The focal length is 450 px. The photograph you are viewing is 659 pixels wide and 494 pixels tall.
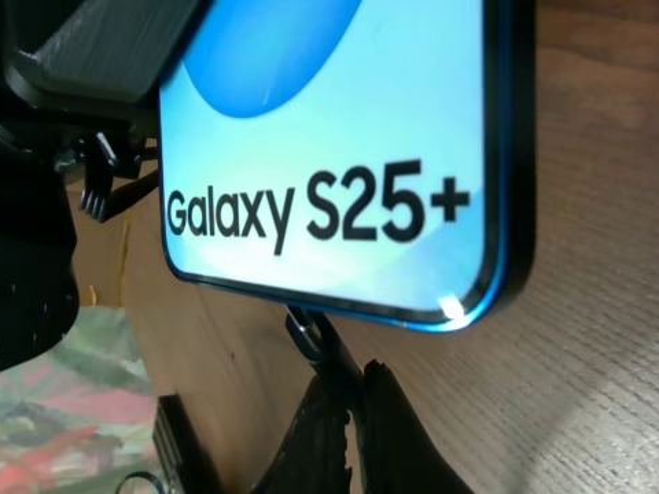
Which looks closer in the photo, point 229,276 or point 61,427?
point 229,276

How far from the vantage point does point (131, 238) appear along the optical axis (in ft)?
2.563

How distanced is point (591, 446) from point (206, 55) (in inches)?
6.65

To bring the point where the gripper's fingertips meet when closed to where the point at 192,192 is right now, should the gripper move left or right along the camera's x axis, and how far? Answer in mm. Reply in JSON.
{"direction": "left", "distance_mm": 27}

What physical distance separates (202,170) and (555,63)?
5.91 inches

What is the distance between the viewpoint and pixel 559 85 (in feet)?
0.536

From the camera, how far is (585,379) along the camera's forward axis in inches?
6.03

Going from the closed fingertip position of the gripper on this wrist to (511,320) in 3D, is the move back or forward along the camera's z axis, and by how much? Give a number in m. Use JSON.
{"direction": "forward", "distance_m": 0.083}

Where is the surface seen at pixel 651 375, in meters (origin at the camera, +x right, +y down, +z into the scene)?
(0.101, 0.040, 0.137)

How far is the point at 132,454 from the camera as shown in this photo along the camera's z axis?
1023 millimetres

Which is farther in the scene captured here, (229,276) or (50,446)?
(50,446)

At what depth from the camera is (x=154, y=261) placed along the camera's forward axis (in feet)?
2.133

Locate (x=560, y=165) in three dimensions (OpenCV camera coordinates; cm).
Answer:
(8.6, -3.0, 16.2)

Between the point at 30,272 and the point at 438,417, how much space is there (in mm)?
181

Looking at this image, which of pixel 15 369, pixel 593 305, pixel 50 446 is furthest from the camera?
pixel 50 446

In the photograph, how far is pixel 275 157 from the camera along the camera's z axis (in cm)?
6.0

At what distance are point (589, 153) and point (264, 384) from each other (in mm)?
283

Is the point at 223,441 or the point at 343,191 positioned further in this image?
the point at 223,441

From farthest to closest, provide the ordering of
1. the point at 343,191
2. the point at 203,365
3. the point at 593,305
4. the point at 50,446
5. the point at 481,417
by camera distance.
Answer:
the point at 50,446
the point at 203,365
the point at 481,417
the point at 593,305
the point at 343,191

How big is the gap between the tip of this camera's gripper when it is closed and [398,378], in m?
0.143

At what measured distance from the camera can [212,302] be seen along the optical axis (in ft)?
1.481

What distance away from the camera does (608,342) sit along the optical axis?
0.483 ft

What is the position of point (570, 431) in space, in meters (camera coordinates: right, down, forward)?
(0.087, 0.066, 0.157)

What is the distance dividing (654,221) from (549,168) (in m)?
0.041

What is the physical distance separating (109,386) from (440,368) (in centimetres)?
91.1

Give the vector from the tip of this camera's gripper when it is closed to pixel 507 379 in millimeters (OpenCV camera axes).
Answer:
(70, 19, 84)

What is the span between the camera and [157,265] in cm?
63.5
